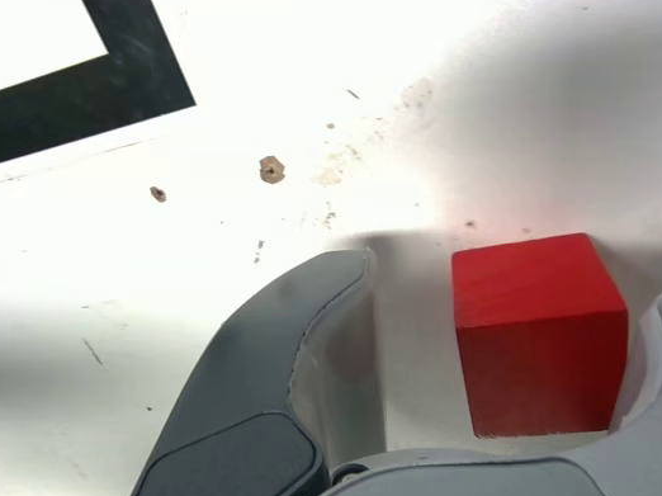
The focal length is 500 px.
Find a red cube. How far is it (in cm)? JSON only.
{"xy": [540, 308], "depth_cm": 11.4}
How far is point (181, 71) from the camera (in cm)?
13.1
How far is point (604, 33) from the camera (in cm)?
11.5
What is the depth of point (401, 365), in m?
0.178
